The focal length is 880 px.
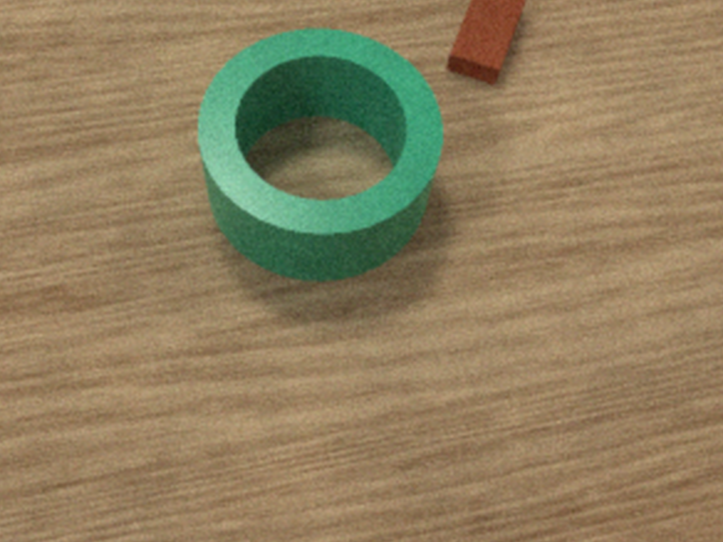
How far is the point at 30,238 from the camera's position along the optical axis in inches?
16.00

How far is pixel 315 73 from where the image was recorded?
1.358 ft

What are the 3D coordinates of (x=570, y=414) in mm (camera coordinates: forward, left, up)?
(389, -92, -63)

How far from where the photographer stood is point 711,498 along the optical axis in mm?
378

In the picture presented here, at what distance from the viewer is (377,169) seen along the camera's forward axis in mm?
436

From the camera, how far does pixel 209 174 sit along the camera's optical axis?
376 mm

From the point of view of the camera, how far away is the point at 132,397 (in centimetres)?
37.8

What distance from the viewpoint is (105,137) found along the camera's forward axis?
432 mm

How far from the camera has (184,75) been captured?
45.1cm

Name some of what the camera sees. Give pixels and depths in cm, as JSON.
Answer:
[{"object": "block", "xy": [486, 33], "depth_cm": 45.9}]
